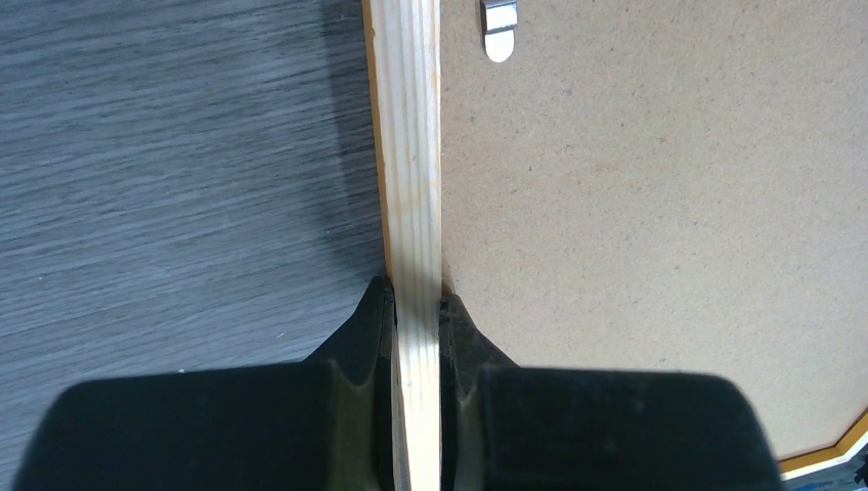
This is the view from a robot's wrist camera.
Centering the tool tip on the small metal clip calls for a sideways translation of 2.1 cm right.
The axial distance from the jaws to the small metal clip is 3.2 cm.
